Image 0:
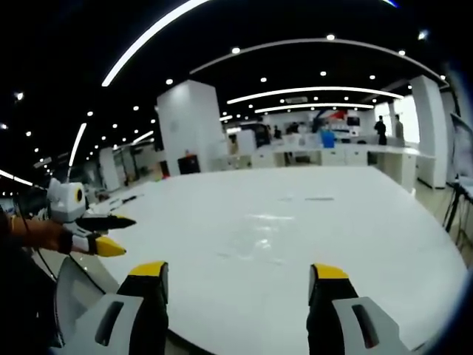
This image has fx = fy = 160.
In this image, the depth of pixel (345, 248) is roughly 0.9 ft.
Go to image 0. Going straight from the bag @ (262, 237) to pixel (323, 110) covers 21.7 ft.
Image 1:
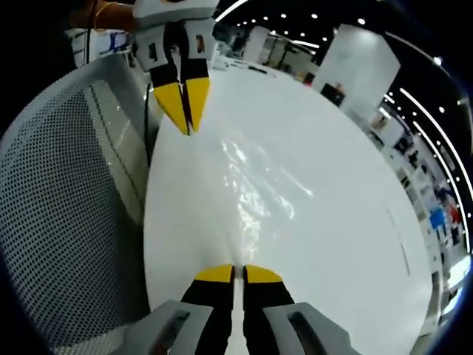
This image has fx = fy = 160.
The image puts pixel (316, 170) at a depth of 0.9 ft.
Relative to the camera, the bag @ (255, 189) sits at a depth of 0.7 ft.
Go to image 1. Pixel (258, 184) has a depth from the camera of 0.7 ft.
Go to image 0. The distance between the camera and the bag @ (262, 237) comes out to 1.3 ft.
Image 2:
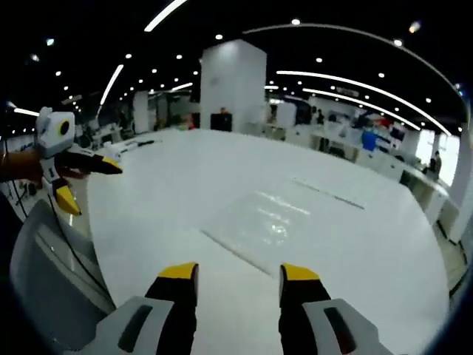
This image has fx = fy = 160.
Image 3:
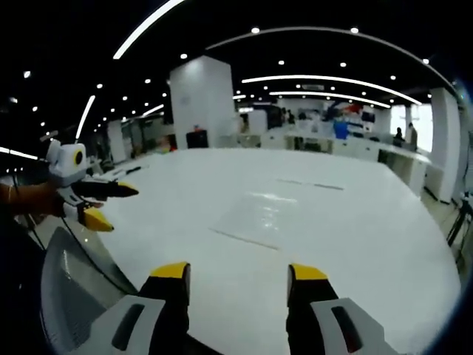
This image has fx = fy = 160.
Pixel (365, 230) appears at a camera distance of 0.9 ft.
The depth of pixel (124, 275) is 0.8 ft.
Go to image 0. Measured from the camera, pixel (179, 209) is 2.3 ft away.
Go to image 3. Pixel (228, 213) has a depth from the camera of 1.4 ft.
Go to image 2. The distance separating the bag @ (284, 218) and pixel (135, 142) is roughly 4.1 ft.
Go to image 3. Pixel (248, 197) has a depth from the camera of 1.7 ft.
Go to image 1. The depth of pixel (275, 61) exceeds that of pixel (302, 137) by 11.1 ft.
